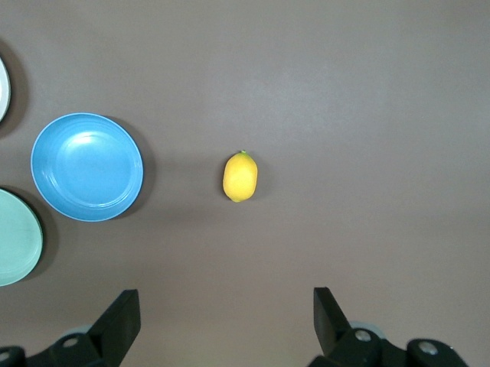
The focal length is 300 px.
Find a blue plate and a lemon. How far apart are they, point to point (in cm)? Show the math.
Blue plate: at (87, 166), depth ~ 55.5 cm
Lemon: at (240, 177), depth ~ 51.9 cm
Offset across the image ~ 28.9 cm
Depth offset = 55.5 - 51.9 = 3.6 cm
Straight-line distance = sqrt(offset across the image**2 + depth offset**2) = sqrt(28.9**2 + 3.6**2) = 29.1 cm
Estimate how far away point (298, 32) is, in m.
0.529
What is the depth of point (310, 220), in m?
0.596
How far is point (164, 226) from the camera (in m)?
0.589
